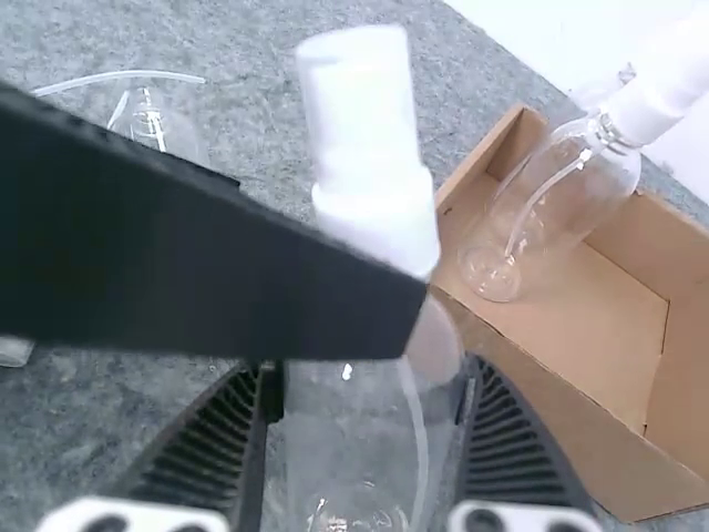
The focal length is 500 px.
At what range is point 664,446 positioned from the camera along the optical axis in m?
0.226

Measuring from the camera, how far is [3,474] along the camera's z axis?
15.9 centimetres

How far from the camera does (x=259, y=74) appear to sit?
12.07 inches

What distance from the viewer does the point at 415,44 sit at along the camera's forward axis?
388 mm

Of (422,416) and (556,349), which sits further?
(556,349)

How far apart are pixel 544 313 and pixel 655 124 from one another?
123 millimetres

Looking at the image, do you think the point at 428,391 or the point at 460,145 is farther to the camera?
the point at 460,145

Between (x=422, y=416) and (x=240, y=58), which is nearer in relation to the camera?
(x=422, y=416)

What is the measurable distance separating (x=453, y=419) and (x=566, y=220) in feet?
0.439

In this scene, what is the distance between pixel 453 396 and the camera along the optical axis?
0.124 meters

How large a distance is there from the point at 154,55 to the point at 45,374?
0.191 meters

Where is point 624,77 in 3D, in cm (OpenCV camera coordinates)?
(11.1, -8.1, 21.5)

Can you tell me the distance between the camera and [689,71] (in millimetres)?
158

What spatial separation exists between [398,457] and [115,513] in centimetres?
7.0

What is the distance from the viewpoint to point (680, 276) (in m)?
0.299

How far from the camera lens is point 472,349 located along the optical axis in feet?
0.661

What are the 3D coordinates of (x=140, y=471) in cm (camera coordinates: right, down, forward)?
(-3.8, 3.5, 8.5)

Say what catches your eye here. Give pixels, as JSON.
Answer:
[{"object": "clear bottle", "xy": [366, 421]}]
